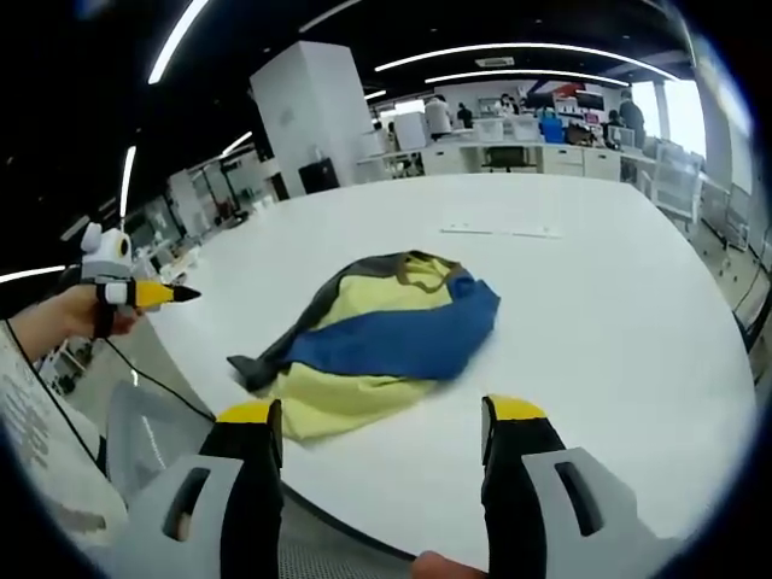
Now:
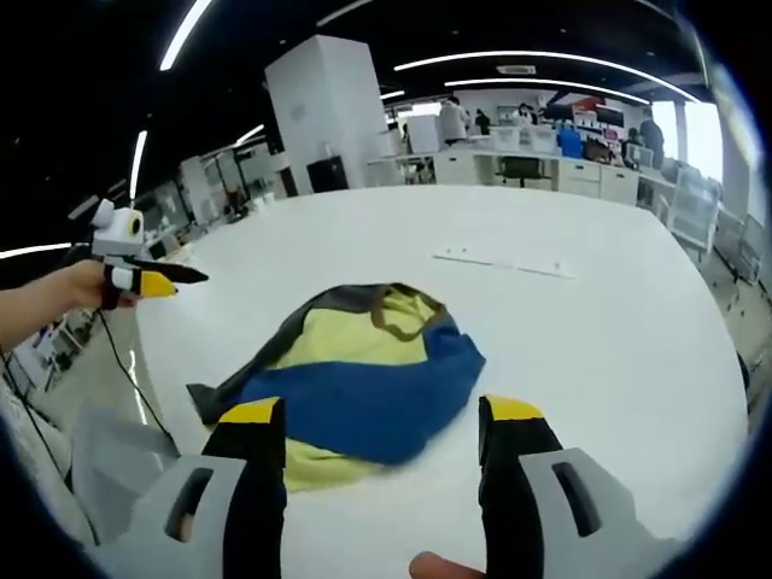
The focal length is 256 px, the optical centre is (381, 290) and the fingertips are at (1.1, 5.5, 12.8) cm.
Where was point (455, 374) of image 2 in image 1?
[477, 310]
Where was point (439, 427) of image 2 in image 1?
[471, 352]
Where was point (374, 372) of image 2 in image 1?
[411, 315]
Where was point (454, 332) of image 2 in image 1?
[470, 281]
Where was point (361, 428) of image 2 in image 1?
[411, 356]
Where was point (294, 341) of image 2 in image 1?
[332, 304]
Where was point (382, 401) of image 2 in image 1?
[423, 335]
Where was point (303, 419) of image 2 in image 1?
[355, 359]
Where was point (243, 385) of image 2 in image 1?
[288, 347]
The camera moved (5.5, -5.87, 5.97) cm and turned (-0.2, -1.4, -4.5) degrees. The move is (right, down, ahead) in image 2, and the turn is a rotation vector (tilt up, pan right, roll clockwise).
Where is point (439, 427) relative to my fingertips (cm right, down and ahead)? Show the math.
Match in image 1: (471, 352)
Lens distortion: too large to triangulate
Depth by eye ≈ 21.6 cm
Right of the camera ≈ 5.6 cm
Down from the camera ≈ 13.2 cm
Offset = (right, down, depth) - fingertips = (5.6, 13.2, 21.6) - (1.1, 5.5, 12.8) = (4.5, 7.7, 8.8) cm
Between the fingers? no
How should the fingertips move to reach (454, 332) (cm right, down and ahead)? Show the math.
Match in image 1: (470, 281)
Lens distortion: small
Without the rotation = (470, 281) rotated by (0.2, 1.4, 4.5) degrees = (478, 287)
Shift in y = 287 - 332 = -45 px
Pixels from centre = 287 - 290 = -3 px
Depth = (focal length · move down - pixels from centre · move ahead) / shift = (256 · (-5.87) - (-3) · 5.97) / (-45) = (-1502.72 - (-17.91)) / (-45) = -1484.81 / (-45) = 33.0 cm
Right of the camera ≈ 9.8 cm
Down from the camera ≈ 5.7 cm
Offset = (right, down, depth) - fingertips = (9.8, 5.7, 33.0) - (1.1, 5.5, 12.8) = (8.7, 0.2, 20.2) cm
Between the fingers? no
